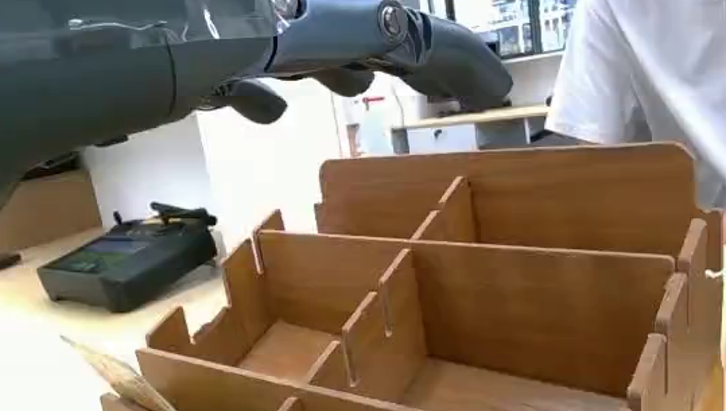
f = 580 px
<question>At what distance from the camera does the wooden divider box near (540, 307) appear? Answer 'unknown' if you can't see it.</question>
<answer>About 23 centimetres</answer>
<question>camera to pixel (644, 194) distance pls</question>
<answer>About 24 centimetres</answer>
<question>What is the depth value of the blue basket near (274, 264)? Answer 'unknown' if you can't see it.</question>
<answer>unknown</answer>
